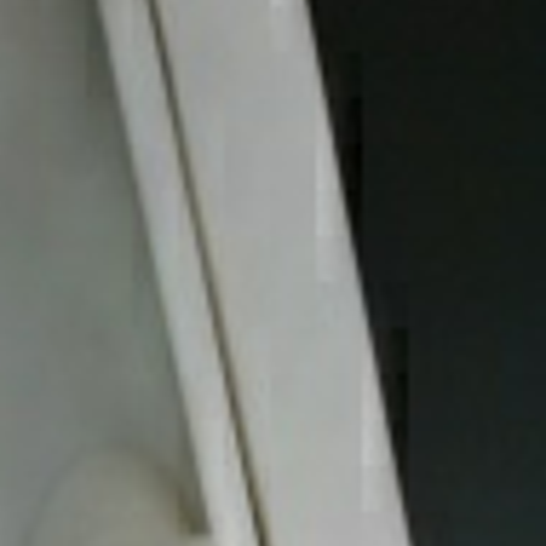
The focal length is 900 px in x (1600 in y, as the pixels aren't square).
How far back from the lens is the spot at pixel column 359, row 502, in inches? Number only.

5.4

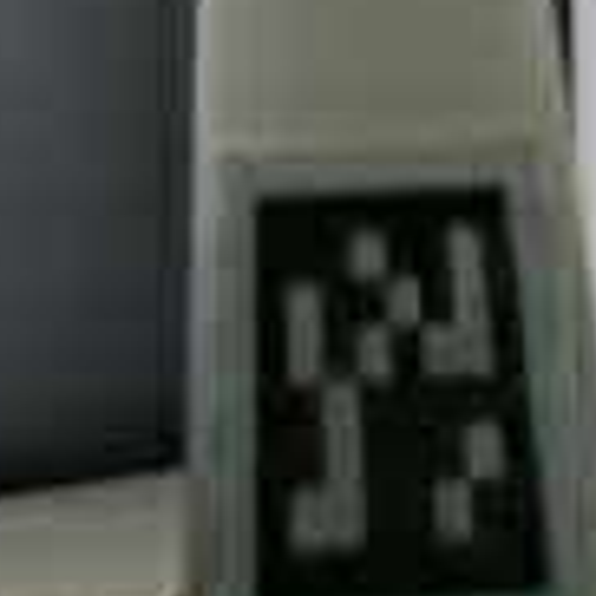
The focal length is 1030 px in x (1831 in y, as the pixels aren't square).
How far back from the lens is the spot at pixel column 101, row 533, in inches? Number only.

9.2

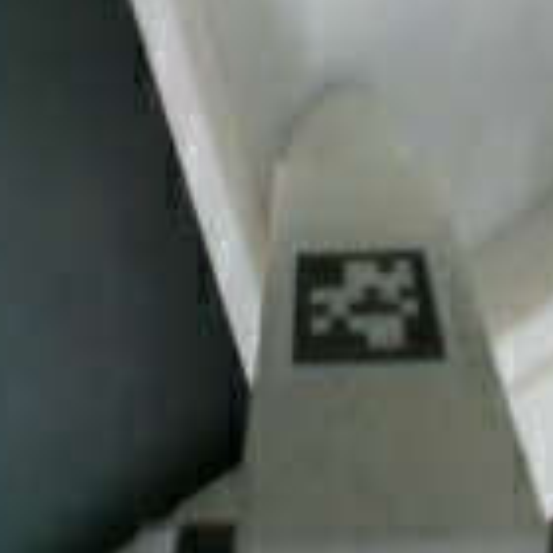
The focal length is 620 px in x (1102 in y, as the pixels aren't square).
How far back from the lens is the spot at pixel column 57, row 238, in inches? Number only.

6.0

